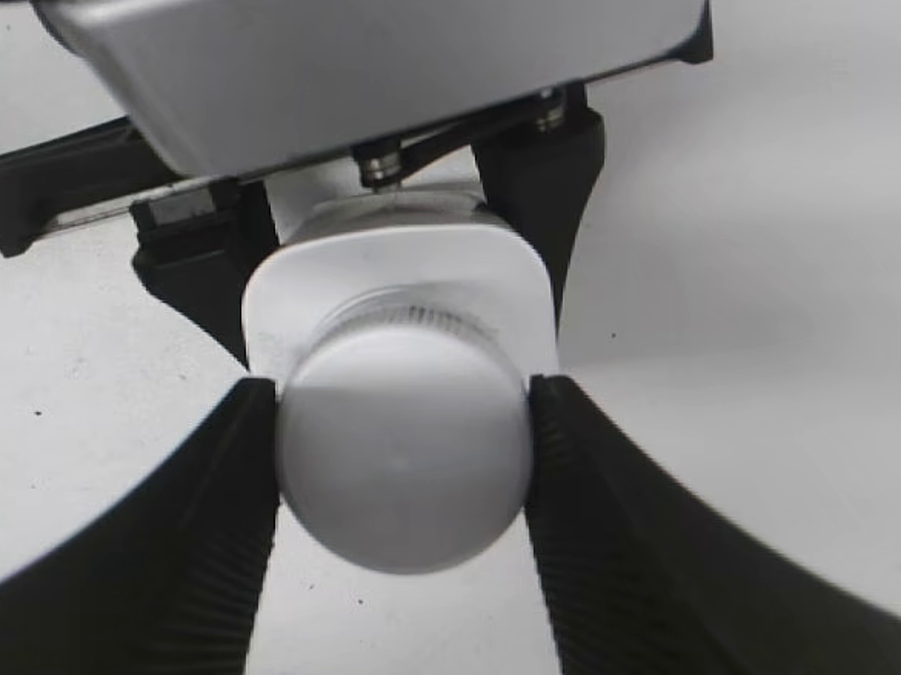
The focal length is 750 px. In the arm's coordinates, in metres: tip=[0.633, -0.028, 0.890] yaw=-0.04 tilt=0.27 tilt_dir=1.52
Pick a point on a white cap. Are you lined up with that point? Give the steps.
White cap: at (402, 448)
Going straight down, the gripper lands at: (405, 435)
Error right in the image ≈ -0.001 m
Error up in the image ≈ 0.002 m
Image right, in the arm's axes = (cos(yaw), sin(yaw)) = (cos(-0.04), sin(-0.04)) = (0.999, -0.040)
Image up, in the arm's axes = (-sin(yaw), cos(yaw)) = (0.040, 0.999)
Move = error right × image right + error up × image up = -0.001 × (0.999, -0.040) + 0.002 × (0.040, 0.999) = (-0.001, 0.002) m
Goal = tip + move = (0.633, -0.028) + (-0.001, 0.002) = (0.632, -0.026) m
Length of the move = √((-0.001)² + 0.002²) = 0.002 m
Lined up (within 0.02 m)? 0.002 < 0.02, so yes
